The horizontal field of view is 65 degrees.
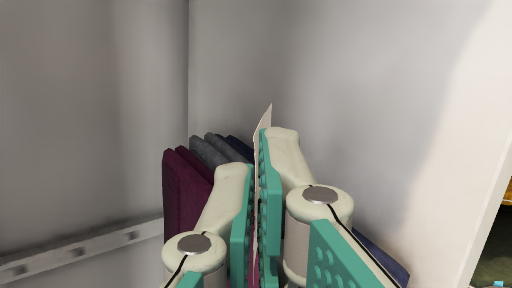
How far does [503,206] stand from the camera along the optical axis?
45.9 cm

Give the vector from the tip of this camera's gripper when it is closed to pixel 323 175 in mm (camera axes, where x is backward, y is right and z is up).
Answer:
(-147, 46, -1)

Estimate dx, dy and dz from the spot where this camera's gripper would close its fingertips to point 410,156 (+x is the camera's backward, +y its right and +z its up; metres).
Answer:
(-0.087, 0.083, 0.014)

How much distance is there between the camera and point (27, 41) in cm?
34.4

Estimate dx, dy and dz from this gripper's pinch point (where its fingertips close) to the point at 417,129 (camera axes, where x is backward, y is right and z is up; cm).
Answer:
(-8.0, 8.4, 2.8)

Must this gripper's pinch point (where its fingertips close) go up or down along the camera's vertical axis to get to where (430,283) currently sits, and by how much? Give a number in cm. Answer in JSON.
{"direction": "down", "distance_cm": 5.6}

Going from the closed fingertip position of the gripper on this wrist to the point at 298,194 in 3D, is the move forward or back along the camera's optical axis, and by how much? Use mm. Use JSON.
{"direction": "back", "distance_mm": 41}

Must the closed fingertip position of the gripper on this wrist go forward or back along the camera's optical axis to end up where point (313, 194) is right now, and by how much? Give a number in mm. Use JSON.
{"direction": "back", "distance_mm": 42}

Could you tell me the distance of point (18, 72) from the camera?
34.9 centimetres

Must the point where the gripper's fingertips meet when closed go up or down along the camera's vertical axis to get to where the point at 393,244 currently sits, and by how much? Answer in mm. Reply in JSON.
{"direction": "down", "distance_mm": 38}

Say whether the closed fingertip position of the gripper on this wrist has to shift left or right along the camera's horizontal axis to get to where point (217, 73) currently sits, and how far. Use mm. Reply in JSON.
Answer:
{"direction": "left", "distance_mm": 35}

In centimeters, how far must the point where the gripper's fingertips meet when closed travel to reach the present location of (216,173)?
1.7

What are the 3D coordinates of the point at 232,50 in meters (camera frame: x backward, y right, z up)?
(-0.344, -0.020, 0.080)

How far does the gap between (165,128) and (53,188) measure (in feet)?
0.423

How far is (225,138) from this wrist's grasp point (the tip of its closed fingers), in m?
0.223

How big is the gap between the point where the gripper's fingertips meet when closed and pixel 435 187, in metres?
0.121

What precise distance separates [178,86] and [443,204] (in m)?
0.313

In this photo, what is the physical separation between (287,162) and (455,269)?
149mm

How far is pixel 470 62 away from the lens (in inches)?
7.12

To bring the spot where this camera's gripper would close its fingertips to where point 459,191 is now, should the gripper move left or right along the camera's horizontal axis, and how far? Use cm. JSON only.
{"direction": "right", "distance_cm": 9.9}
